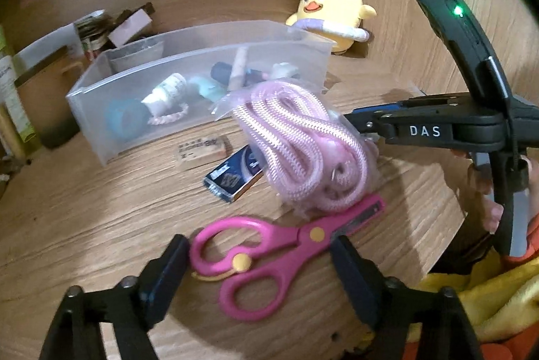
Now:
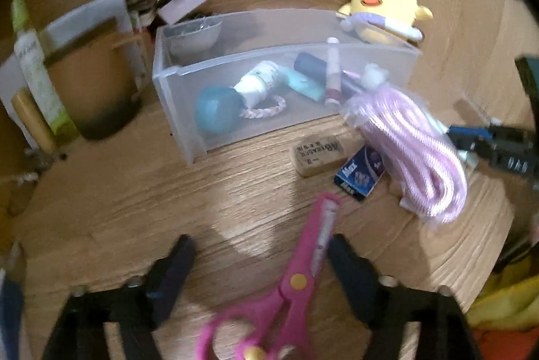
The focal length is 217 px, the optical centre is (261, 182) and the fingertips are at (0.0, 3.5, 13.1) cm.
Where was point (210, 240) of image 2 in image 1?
[99, 221]
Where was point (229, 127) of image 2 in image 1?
[135, 133]
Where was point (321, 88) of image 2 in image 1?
[224, 92]
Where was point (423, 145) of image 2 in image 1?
[293, 127]
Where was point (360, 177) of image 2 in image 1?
[230, 177]
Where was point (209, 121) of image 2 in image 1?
[116, 129]
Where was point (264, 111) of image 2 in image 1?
[166, 118]
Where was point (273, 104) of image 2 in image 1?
[177, 111]
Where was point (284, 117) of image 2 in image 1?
[186, 122]
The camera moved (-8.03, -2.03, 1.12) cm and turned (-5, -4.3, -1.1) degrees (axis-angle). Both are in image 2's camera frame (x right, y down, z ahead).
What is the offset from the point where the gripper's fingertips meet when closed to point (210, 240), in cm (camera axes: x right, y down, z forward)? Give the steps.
Match in image 1: (99, 221)
Lens distortion: too large to triangulate
Depth: about 12.8 cm
Right of the camera = (x - centre x) * depth / focal length = (210 - 261) * 12.8 / 217 = -3.0 cm
Down from the camera = (y - centre y) * depth / focal length = (240 - 182) * 12.8 / 217 = 3.4 cm
From the fingertips = (right, down, depth) - fingertips = (-3.0, 3.4, 12.8) - (0.0, 3.5, 13.1) = (-3.0, -0.1, -0.3) cm
Between the fingers? maybe
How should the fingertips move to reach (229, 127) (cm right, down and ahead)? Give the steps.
Match in image 1: (135, 133)
Lens distortion: too large to triangulate
Depth: about 15.7 cm
Right of the camera = (x - centre x) * depth / focal length = (229 - 261) * 15.7 / 217 = -2.3 cm
Down from the camera = (y - centre y) * depth / focal length = (127 - 182) * 15.7 / 217 = -4.0 cm
From the fingertips = (right, down, depth) - fingertips = (-2.3, -4.0, 15.7) - (0.0, 3.5, 13.1) = (-2.3, -7.5, 2.6) cm
Between the fingers? no
